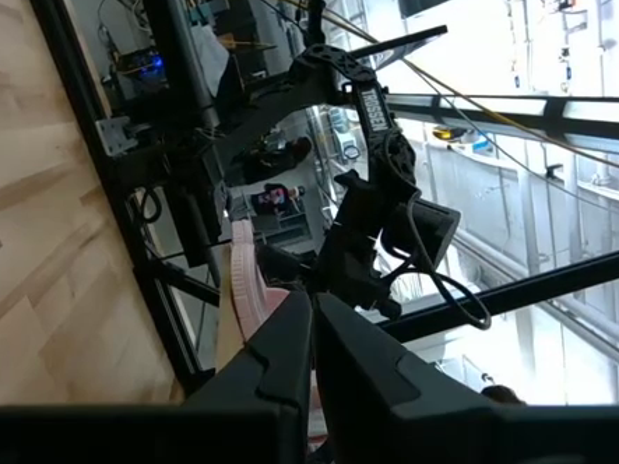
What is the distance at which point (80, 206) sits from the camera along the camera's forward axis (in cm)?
51.8

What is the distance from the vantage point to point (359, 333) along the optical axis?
82mm

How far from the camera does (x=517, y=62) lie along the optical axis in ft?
9.757

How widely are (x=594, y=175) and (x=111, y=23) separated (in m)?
3.409

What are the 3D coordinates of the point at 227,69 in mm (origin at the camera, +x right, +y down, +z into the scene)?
(-215, -420, 1151)

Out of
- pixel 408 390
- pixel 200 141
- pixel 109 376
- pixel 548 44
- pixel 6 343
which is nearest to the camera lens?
pixel 408 390

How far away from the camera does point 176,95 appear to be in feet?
2.979

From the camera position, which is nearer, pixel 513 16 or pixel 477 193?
pixel 513 16

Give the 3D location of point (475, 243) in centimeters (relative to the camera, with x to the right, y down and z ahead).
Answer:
(138.9, 10.1, 394.3)

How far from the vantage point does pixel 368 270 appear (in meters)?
0.516

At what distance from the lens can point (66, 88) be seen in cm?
57.1

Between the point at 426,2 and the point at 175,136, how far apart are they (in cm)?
339.0

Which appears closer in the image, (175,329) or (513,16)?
(175,329)

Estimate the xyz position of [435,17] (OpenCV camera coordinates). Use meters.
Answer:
(0.978, -1.687, 3.635)

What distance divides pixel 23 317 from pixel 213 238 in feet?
2.039

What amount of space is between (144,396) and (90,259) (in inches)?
7.35

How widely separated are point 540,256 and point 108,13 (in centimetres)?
359.3

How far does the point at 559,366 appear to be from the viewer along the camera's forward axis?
3.406 m

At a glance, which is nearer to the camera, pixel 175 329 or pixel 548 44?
pixel 175 329

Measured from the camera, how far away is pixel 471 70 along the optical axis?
11.203 ft

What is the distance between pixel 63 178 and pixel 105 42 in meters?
3.329

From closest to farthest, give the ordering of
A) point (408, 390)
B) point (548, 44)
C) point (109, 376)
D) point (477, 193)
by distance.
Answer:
point (408, 390) < point (109, 376) < point (548, 44) < point (477, 193)

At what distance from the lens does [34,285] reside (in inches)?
14.78
